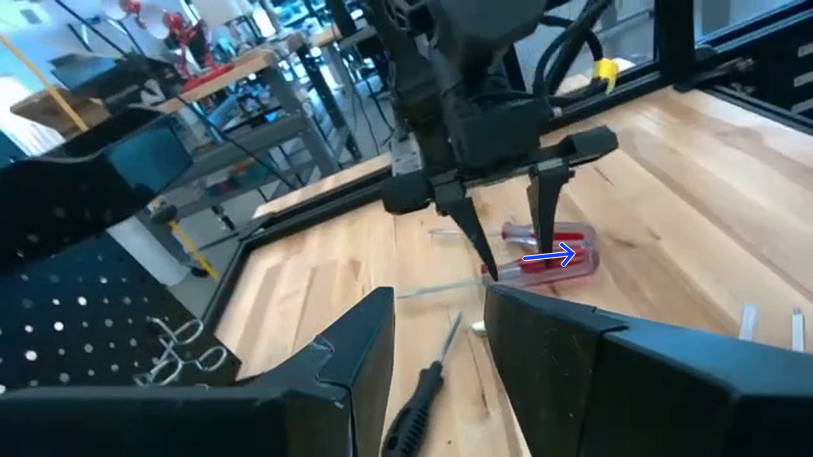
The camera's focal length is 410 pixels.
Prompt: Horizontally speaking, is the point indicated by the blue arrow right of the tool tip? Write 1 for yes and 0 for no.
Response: 1

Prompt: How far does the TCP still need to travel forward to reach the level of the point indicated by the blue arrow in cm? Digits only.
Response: 25.7

